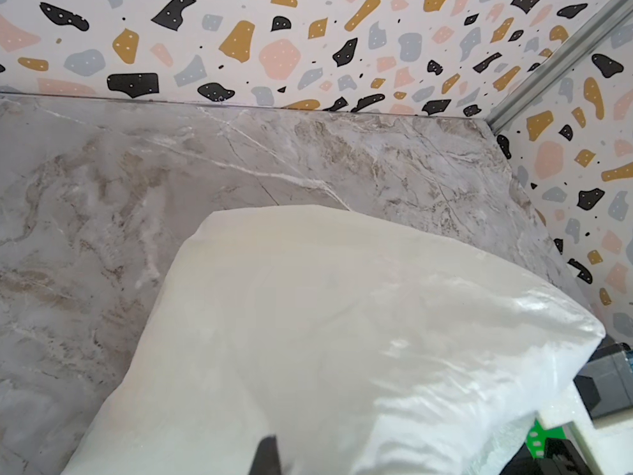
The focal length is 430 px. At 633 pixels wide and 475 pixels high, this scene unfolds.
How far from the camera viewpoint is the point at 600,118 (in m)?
0.712

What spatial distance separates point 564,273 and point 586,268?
0.087 meters

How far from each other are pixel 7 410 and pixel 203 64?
35.8 cm

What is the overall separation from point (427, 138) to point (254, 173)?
324mm

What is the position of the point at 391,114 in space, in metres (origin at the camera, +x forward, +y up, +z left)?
(0.702, 0.188, -0.120)

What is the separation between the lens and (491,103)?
79.1 centimetres

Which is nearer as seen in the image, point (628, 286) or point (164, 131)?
point (164, 131)

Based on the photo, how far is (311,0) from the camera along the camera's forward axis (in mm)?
456

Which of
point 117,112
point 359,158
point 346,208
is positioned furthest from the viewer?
point 359,158

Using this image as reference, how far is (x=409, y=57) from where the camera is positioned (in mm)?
599

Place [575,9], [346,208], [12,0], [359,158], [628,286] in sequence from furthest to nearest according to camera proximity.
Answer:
[628,286], [575,9], [359,158], [346,208], [12,0]

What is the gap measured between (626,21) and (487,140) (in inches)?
9.62

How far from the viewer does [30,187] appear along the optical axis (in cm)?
36.4

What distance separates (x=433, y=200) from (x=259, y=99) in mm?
281

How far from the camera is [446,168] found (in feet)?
2.220

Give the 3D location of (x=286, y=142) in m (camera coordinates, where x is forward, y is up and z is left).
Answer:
(0.538, 0.113, 0.040)

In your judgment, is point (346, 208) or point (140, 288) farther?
point (346, 208)

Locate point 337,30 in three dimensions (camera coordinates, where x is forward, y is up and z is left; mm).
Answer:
(507, 232, -23)

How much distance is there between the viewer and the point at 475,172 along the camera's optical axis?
0.710m

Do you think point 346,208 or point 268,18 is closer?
point 268,18

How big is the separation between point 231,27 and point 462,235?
40.5cm

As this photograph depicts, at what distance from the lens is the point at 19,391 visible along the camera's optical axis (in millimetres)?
303

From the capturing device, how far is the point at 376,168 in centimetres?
59.7
